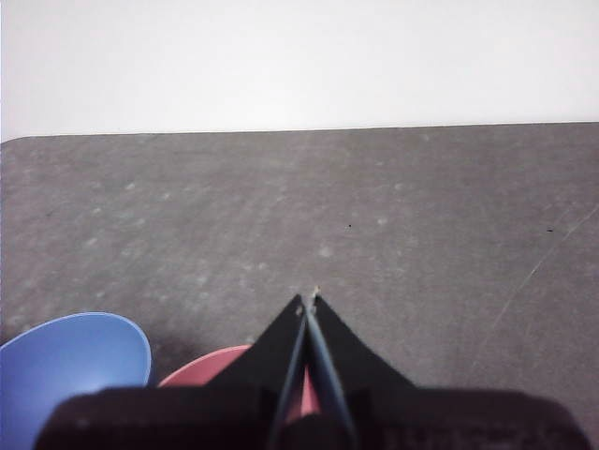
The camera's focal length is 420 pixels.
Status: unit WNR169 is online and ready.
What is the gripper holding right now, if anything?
The gripper does not appear to be holding anything.

Give me the range from the camera to the red bowl near (202, 371). Give it in cm. Just the number.
30.6

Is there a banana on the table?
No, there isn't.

distance camera the blue bowl near (70, 371)
Give it in cm. Just the number.
35.8

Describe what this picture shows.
A dark gripper is above a grey-brown surface with a blue bowl and a pinkish-red bowl near the bottom left, and a plain white background behind.

If I drew a straight line from the red bowl near (202, 371) to the blue bowl near (70, 371), how long would it be, in cm? Just the number.
13.6

Q: distance between the point at (243, 155) and the point at (567, 390), in cm? Just the number.
56.7

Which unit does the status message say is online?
The status message says unit WNR169 is online.

